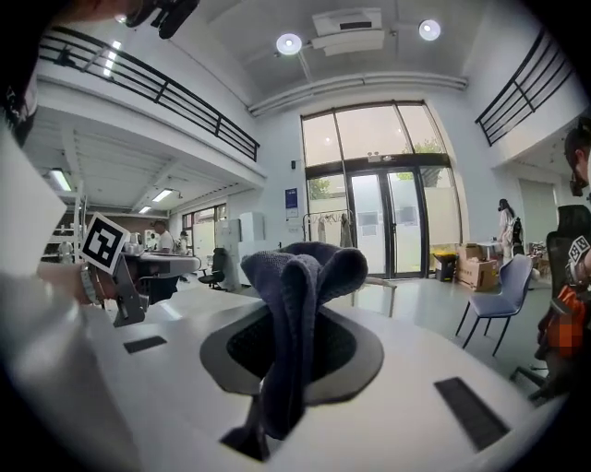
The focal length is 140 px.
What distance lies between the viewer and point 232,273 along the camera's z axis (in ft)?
10.22

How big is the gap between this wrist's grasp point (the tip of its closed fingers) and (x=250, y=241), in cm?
306.7

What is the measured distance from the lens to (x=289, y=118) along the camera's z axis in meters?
3.05

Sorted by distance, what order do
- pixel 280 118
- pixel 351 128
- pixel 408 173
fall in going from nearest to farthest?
pixel 408 173 → pixel 351 128 → pixel 280 118

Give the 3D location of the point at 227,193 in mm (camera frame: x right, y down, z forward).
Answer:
(-1974, -1139, 3717)

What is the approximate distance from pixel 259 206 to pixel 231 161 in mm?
1272

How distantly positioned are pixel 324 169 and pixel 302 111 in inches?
71.37

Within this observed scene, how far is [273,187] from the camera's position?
10.468 feet

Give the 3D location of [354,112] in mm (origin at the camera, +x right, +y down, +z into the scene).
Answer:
(1419, -2954, 2681)

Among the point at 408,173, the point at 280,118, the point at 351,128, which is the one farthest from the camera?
the point at 280,118

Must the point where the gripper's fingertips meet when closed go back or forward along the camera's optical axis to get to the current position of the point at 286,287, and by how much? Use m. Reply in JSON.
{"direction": "back", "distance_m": 0.020}

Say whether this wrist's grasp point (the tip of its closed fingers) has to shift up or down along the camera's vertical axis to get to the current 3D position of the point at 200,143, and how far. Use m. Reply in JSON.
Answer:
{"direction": "up", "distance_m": 1.439}

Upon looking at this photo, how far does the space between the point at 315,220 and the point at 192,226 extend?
15.194 feet

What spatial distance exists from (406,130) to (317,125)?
2148mm

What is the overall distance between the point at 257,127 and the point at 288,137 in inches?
48.38

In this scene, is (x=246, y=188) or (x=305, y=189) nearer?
(x=305, y=189)

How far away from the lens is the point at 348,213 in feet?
8.74

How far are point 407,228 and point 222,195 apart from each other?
475.8 centimetres

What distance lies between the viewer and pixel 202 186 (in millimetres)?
3398

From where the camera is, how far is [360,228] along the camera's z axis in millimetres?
2743

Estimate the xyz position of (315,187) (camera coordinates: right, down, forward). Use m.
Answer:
(0.434, -1.038, 3.118)

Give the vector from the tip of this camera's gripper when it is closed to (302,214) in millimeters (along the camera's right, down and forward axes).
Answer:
(133, -440, 2813)

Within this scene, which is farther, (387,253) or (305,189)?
(305,189)

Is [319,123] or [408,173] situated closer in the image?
[408,173]

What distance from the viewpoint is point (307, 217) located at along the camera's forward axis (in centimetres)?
297.6

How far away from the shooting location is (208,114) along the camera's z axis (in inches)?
74.22

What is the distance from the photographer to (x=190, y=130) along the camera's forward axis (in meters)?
1.44
